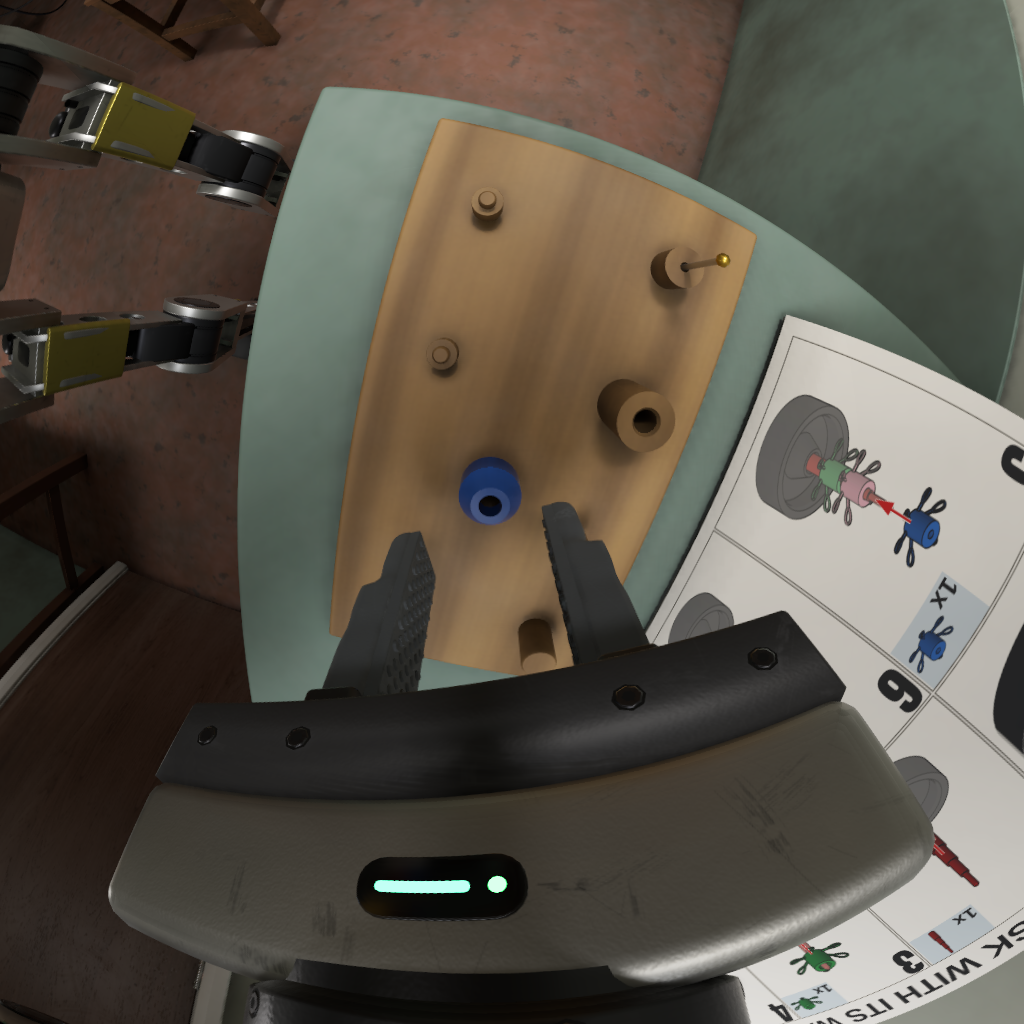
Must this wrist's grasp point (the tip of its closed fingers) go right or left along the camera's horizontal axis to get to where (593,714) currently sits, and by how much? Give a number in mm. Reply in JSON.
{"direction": "right", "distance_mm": 20}

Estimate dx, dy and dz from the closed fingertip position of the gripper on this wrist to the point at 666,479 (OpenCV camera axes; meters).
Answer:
(0.078, -0.025, 0.039)

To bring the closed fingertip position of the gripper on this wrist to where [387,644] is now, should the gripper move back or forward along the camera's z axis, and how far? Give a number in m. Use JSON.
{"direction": "back", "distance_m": 0.055}

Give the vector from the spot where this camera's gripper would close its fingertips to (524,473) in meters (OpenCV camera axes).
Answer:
(0.014, -0.027, 0.034)

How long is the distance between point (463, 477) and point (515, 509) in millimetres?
24

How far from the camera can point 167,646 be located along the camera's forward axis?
992 millimetres

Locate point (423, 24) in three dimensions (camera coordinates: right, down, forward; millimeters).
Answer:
(-213, -1172, 587)

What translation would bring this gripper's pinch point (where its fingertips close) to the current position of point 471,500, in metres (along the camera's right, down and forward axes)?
(-0.006, -0.015, 0.015)

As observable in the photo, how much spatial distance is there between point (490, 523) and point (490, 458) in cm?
2.8

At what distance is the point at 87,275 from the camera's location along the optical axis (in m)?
0.750

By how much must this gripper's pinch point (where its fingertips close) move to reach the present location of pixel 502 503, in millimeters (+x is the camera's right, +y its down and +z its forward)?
(5, -14, 16)

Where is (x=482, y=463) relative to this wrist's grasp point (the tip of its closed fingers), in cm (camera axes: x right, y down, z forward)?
(-0.3, -3.0, 2.4)

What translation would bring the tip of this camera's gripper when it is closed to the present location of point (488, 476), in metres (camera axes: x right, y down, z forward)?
(0.000, -0.024, 0.016)

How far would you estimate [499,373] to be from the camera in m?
0.168

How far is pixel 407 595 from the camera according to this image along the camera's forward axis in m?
0.119

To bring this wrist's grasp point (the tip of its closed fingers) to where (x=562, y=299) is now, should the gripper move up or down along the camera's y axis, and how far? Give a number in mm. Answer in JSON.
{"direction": "up", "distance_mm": 92}

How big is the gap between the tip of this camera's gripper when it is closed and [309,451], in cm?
9.8

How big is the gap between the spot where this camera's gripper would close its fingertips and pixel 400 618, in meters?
0.051

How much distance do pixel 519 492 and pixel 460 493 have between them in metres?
0.023

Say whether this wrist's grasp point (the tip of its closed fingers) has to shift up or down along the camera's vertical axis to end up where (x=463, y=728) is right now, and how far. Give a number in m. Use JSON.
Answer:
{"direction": "down", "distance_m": 0.019}
